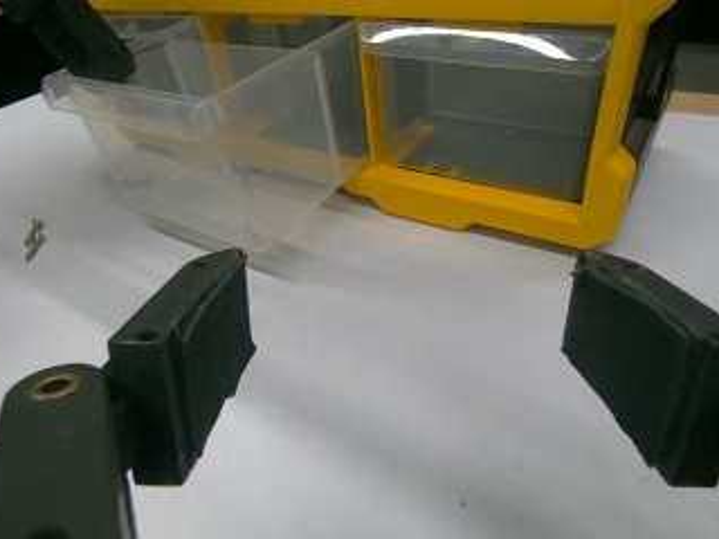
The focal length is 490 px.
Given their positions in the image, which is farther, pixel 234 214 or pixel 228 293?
pixel 234 214

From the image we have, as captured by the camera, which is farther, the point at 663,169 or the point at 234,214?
the point at 663,169

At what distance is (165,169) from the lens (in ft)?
0.797

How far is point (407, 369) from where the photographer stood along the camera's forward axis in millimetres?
204

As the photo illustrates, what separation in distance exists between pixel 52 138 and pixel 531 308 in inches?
18.12

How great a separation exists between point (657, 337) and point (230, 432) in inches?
6.24

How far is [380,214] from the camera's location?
295mm

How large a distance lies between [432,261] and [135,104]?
0.157 m

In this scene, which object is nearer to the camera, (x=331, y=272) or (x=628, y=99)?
(x=628, y=99)

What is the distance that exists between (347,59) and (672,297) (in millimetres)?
208

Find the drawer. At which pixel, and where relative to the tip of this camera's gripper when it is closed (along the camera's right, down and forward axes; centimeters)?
(234, 147), offset (-6.3, -5.8, 9.3)

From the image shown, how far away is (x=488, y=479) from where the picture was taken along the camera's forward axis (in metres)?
0.164

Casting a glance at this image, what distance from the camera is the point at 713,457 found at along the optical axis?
0.242 feet

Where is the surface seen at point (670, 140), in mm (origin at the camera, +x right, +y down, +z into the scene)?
(210, -87, 323)

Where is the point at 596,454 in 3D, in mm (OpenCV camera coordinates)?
(82, 64, 166)

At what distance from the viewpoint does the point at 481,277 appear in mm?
243

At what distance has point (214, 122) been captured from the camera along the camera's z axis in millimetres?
193

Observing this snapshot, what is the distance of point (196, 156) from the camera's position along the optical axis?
0.713ft
